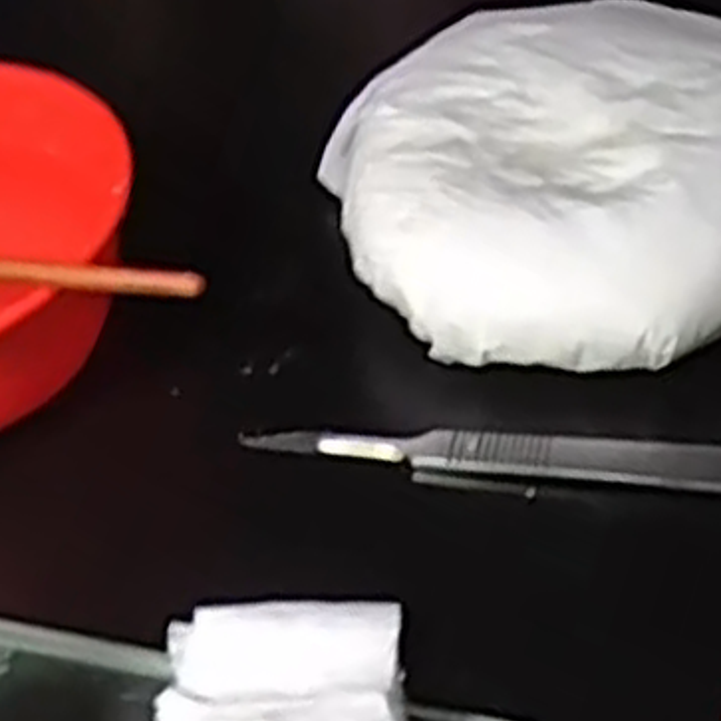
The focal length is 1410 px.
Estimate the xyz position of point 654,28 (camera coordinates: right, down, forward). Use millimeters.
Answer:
(74, -83, 359)

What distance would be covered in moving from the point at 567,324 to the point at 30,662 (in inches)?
5.43

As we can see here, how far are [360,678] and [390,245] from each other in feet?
0.36

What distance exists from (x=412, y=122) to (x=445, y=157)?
0.02m

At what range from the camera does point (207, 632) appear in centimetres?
27.8

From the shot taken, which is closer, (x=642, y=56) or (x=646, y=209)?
(x=646, y=209)

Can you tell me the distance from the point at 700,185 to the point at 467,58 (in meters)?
0.07

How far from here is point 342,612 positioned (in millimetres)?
284

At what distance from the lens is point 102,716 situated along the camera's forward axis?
0.914 feet

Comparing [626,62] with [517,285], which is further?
[626,62]

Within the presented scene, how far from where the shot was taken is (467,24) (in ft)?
1.23

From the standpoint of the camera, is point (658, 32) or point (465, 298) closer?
point (465, 298)

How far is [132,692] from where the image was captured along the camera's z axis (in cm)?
28.1

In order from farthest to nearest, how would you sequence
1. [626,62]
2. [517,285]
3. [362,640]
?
[626,62], [517,285], [362,640]

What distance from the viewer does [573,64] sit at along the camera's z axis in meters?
0.36

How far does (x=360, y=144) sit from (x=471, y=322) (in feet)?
0.21

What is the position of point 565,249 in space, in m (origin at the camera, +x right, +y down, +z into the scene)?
(0.046, -0.025, 0.317)

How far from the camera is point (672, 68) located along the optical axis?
0.35 m

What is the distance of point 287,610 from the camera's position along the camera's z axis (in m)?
0.28

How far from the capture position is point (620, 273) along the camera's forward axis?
31.3 centimetres

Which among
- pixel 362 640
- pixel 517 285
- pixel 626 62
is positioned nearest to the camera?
pixel 362 640

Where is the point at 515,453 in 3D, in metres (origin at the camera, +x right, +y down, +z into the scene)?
(0.035, 0.021, 0.319)

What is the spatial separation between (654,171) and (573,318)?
0.139 feet
